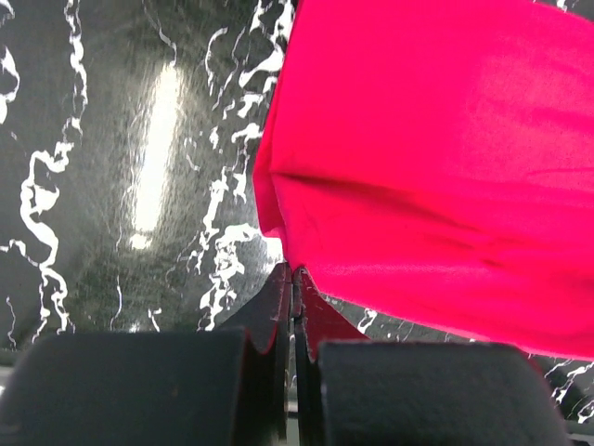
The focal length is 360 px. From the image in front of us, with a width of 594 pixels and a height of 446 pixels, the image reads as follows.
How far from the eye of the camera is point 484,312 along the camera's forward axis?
1.064ft

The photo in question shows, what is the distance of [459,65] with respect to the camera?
248 mm

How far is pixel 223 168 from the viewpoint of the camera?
0.259 metres

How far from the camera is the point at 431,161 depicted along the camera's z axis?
26.9 cm

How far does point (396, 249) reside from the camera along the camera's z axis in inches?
11.23

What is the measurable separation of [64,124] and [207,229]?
0.380 ft

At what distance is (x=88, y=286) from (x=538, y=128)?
371 mm

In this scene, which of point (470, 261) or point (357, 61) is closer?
point (357, 61)

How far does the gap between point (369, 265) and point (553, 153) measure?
172 millimetres

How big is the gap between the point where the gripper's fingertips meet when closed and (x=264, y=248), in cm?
14.4

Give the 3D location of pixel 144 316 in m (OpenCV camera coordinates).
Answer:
(-0.129, 0.075, 0.301)

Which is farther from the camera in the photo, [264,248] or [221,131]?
[264,248]

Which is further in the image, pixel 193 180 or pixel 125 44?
pixel 193 180

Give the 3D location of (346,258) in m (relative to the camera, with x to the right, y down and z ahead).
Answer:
(0.037, 0.025, 0.279)

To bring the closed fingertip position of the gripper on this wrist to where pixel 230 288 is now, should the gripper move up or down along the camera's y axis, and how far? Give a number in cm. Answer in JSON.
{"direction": "down", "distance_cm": 3.2}

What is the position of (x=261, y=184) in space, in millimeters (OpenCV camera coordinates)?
(-27, -31, 264)

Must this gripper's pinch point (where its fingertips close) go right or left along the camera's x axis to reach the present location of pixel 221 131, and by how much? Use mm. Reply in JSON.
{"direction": "left", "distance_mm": 51}

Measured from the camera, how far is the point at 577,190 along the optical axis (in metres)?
0.300

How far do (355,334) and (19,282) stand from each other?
29.8 centimetres

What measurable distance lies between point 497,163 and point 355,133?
11.8 centimetres

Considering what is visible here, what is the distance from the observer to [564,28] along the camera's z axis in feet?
0.812

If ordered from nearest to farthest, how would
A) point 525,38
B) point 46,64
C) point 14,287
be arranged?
point 46,64
point 525,38
point 14,287

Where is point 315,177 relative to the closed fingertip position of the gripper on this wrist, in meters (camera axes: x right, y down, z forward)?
(0.014, -0.054, 0.114)

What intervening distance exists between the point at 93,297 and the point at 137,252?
56mm

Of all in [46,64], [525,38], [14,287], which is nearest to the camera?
[46,64]

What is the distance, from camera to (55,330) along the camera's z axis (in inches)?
11.57

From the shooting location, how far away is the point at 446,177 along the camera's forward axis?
0.276 metres
